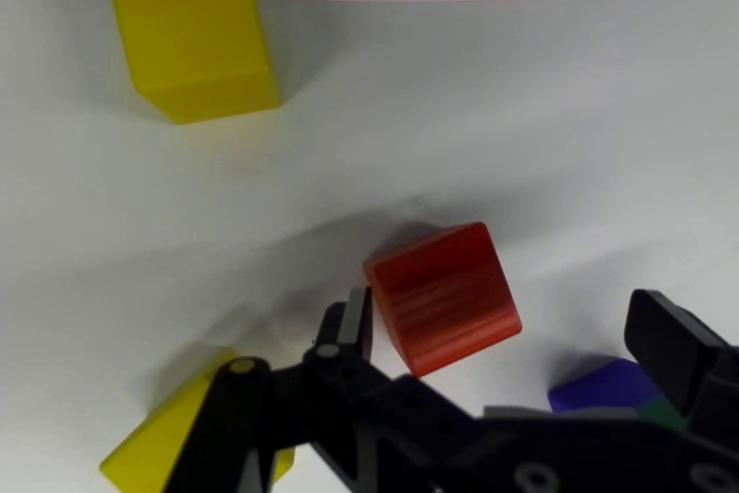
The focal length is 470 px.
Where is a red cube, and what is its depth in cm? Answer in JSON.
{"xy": [438, 283], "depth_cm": 19.1}
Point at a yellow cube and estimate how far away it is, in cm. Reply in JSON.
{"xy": [198, 57], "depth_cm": 17.4}
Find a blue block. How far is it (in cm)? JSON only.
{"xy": [618, 385], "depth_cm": 23.2}
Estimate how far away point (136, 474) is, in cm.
17.0
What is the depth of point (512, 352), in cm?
24.8
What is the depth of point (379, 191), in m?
0.236
